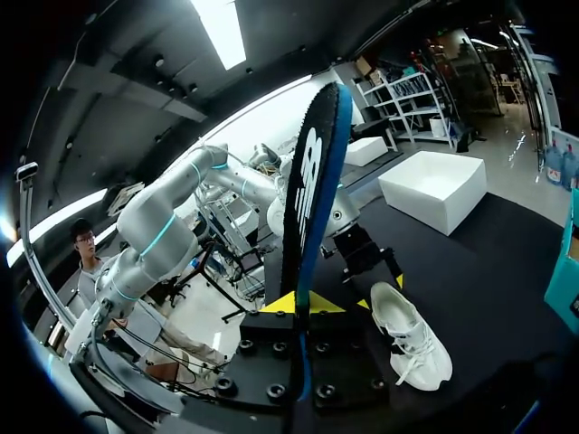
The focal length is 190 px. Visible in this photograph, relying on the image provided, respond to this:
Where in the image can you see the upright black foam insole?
(312, 181)

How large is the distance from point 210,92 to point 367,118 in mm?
3831

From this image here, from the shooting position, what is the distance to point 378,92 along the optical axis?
148.92 inches

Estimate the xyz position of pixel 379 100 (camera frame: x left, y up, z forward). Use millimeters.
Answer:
(-2025, 3243, 4012)

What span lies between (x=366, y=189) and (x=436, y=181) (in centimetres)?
44.9

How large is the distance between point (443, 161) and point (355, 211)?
0.594 m

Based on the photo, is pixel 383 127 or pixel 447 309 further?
pixel 383 127

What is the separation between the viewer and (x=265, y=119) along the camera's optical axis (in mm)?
4054

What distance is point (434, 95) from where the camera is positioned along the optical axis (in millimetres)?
2030

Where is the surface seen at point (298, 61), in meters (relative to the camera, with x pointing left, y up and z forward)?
(0.135, 4.110, 3.538)

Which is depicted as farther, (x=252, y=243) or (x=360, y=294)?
(x=252, y=243)

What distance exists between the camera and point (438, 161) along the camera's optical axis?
0.650 metres

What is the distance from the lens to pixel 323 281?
0.655m

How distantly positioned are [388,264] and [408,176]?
0.555 m

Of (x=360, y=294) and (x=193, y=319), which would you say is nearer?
(x=360, y=294)

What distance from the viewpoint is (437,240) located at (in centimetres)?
50.0

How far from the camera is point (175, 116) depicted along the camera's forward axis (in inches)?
127.68

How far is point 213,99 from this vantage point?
3.595 m
